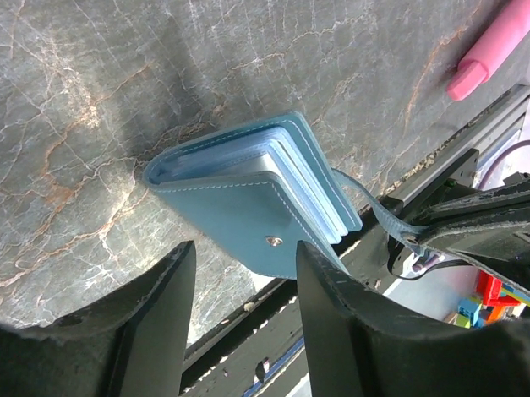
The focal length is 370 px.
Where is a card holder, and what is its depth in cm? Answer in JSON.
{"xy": [249, 198], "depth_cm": 14.7}
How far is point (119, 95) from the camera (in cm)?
15.6
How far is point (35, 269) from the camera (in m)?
0.158
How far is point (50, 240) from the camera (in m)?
0.157
